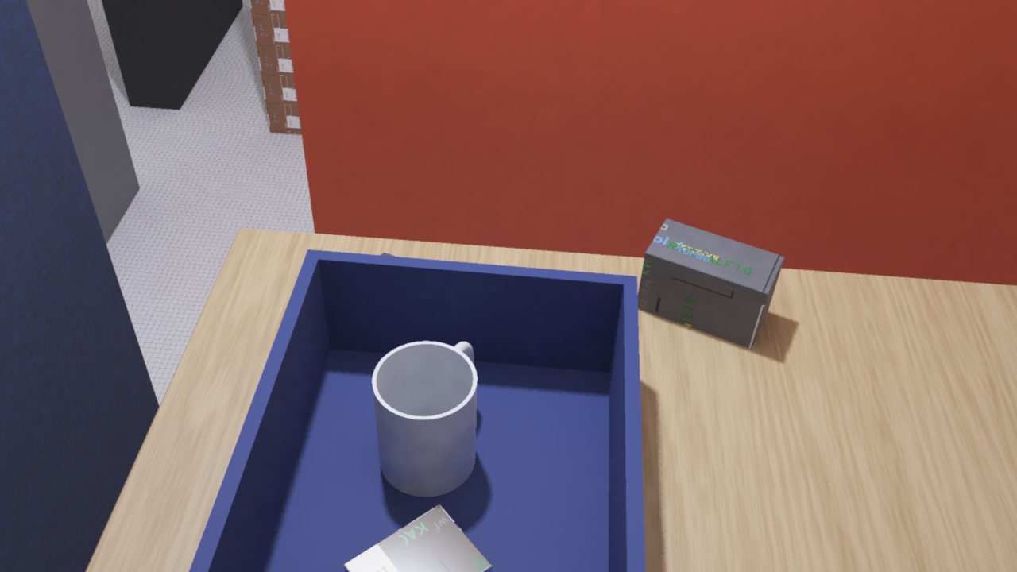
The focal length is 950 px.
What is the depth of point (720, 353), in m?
0.951
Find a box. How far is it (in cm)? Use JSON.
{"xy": [708, 282], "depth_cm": 92.9}
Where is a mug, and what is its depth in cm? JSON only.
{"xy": [426, 441], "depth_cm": 75.7}
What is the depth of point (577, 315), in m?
0.874
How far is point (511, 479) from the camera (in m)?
0.825
